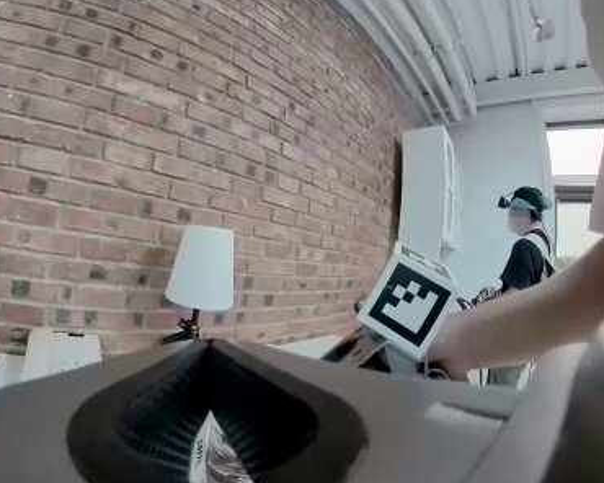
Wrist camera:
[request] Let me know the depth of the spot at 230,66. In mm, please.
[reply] I'd estimate 648 mm.
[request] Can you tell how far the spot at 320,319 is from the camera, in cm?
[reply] The camera is 114.3 cm from the spot at 320,319.
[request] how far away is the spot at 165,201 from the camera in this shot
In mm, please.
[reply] The depth is 539 mm.
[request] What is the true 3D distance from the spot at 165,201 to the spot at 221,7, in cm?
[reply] Approximately 70.2 cm.
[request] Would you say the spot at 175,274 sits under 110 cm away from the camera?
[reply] Yes.
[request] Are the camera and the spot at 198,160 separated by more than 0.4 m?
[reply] Yes.
